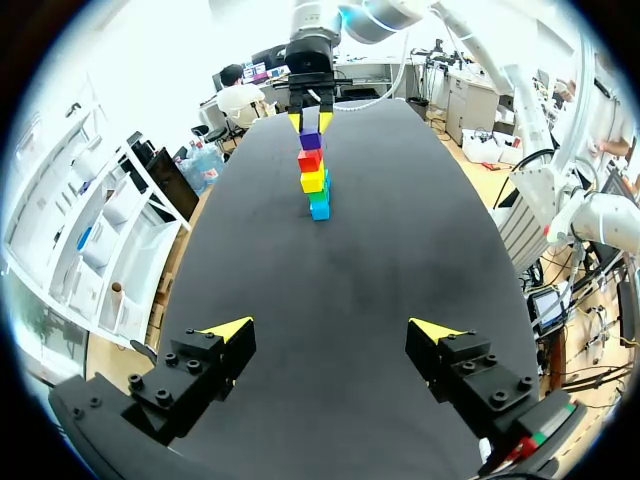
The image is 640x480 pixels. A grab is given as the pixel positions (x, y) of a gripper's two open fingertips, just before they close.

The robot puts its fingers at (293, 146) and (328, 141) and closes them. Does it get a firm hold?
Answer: Yes

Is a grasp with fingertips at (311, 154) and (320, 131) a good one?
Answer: Yes

